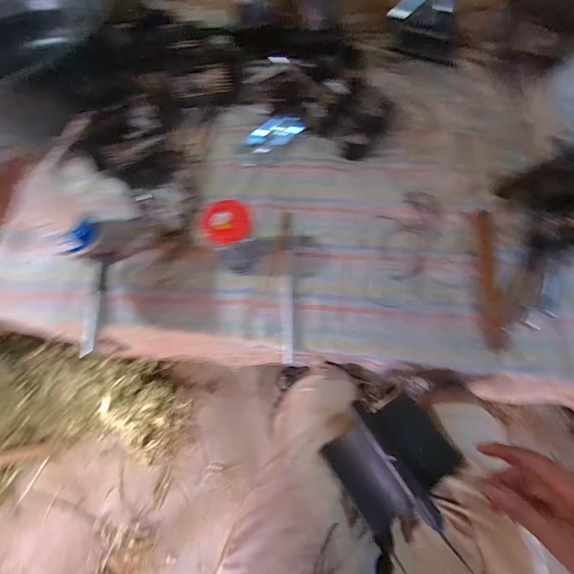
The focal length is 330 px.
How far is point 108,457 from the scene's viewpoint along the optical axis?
2.868 ft

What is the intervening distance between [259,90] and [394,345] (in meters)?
0.516

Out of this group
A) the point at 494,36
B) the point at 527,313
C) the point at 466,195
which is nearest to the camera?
the point at 527,313

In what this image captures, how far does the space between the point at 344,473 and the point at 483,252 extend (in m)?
0.353

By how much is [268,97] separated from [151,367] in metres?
0.749

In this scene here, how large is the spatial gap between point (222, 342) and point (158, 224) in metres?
0.229

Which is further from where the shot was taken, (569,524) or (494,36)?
(494,36)

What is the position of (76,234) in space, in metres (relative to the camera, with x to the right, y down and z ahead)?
(-0.309, -0.077, 0.477)

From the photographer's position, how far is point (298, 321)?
44.0 cm

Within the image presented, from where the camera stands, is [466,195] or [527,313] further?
[466,195]

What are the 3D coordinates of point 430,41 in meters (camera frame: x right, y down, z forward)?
(0.272, -0.465, 0.615)

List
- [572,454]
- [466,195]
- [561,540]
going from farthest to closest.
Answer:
[572,454] > [466,195] > [561,540]

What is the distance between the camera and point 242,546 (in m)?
0.373

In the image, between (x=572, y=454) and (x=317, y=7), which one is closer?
(x=317, y=7)

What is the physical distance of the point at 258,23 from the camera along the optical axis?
641 mm

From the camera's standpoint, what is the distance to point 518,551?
34.2cm

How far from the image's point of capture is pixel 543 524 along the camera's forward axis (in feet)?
0.934

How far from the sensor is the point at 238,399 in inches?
35.88

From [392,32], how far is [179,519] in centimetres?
118.1

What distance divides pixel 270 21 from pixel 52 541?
128.9 cm

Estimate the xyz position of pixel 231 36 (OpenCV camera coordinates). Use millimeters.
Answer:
(-109, -493, 639)

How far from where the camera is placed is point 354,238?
1.631ft

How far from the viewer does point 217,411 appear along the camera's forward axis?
0.889 metres
